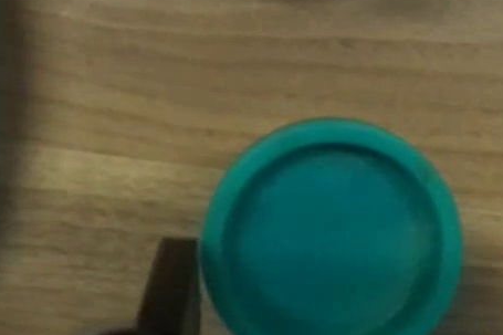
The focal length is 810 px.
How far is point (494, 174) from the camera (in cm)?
21.2
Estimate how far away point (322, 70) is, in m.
0.21
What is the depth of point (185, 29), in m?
0.20
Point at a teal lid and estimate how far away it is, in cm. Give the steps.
Pixel: (333, 236)
Endpoints: (201, 247), (461, 247)
Apparent size = 461 - 201 = 260 px
Physical size ≈ 5.1 cm
Distance from the camera = focal length * physical size / apparent size = 810 * 5.1 / 260 = 15.9 cm
